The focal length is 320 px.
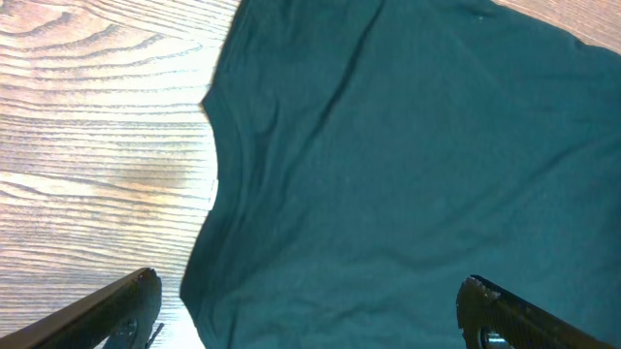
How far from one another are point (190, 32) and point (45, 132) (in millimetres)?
131

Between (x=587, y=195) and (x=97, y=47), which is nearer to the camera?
(x=97, y=47)

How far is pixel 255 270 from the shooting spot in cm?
27.6

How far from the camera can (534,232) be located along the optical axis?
37.8 cm

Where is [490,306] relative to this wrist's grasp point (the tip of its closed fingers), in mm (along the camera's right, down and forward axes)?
(46, 0, -16)

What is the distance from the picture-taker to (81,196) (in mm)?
236

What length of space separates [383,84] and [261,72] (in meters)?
0.119

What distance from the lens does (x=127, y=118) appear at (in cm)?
24.3

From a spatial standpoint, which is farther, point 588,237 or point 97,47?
point 588,237

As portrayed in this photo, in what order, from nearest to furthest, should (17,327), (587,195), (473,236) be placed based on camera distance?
(17,327), (473,236), (587,195)

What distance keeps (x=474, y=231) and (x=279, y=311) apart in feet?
0.749

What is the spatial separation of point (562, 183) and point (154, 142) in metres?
0.461

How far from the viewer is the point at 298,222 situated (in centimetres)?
28.7

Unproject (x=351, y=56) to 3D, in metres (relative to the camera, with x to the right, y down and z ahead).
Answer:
(0.037, -0.112, 0.297)

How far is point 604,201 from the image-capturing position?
1.359 ft

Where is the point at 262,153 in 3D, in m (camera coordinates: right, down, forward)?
(-0.043, -0.019, 0.274)

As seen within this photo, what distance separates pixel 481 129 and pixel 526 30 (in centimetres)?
13.3

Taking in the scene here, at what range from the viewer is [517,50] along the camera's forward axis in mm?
358

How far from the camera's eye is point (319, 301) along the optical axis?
0.975 ft

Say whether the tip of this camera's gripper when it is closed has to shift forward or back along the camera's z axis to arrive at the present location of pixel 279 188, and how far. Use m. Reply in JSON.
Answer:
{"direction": "forward", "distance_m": 0.185}

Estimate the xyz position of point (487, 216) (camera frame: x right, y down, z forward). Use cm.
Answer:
(19.9, 4.7, 35.5)

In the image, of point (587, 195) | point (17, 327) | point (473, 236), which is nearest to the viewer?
point (17, 327)

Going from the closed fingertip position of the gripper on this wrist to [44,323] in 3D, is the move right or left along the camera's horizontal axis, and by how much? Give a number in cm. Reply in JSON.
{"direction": "left", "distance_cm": 5.1}

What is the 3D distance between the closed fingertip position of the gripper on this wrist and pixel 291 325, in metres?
0.220

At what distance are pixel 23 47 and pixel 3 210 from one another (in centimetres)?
11.7

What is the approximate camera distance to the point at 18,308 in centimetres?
22.7

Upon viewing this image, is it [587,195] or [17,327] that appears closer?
[17,327]
